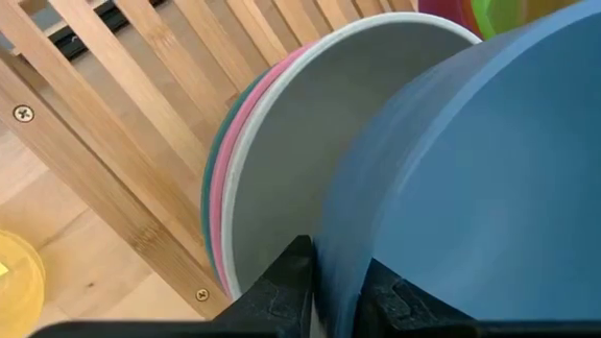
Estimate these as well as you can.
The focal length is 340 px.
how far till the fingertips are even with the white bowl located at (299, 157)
About 7.3 cm.
